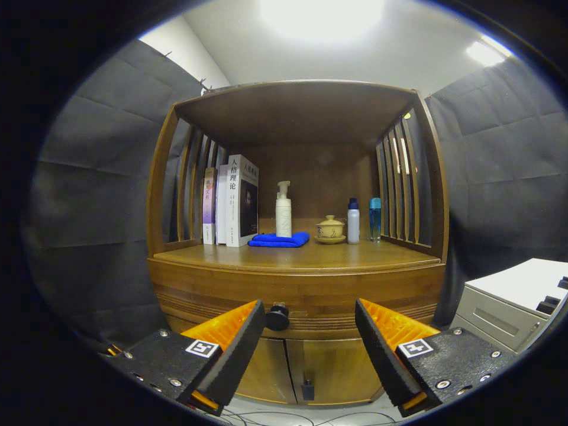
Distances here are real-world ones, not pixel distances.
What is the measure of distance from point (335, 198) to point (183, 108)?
1.774 feet

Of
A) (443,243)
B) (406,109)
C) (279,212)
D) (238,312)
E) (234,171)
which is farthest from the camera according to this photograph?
(279,212)

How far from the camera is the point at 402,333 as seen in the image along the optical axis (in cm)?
7.0

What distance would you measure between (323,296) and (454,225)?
96.2cm

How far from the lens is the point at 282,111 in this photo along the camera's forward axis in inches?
15.93

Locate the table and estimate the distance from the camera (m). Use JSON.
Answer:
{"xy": [305, 255], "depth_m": 0.367}

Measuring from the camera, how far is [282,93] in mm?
324

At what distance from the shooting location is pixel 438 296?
0.724ft

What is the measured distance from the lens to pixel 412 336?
6.5cm

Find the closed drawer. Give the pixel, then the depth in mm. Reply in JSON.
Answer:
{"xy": [299, 302], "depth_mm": 264}

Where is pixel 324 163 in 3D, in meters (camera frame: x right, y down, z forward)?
(0.133, -0.193, 0.626)

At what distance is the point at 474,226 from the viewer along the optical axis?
2.001 feet

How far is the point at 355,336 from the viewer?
0.785 ft

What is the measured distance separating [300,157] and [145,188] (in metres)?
0.801

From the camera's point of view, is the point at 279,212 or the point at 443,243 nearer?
the point at 443,243

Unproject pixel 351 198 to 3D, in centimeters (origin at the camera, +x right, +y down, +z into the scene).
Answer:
(18.5, -4.7, 51.0)

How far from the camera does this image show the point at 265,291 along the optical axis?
0.898 feet

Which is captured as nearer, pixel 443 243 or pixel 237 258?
pixel 443 243

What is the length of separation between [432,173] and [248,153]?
1.928ft
